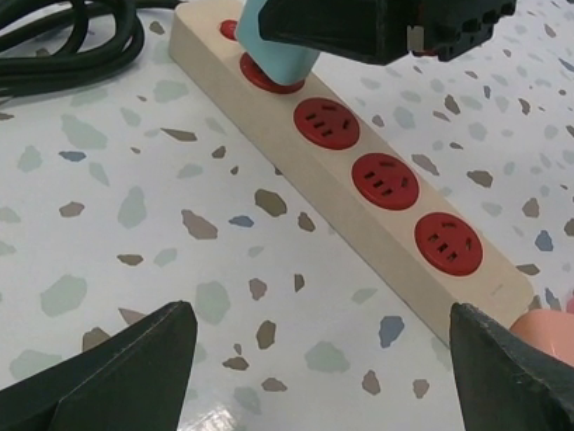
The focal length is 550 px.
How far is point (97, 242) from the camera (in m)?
0.237
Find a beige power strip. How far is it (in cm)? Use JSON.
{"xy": [428, 254], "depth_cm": 26.0}
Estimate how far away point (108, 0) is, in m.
0.290
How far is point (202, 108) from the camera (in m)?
0.307
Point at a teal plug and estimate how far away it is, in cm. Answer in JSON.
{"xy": [288, 65], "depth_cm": 26.8}
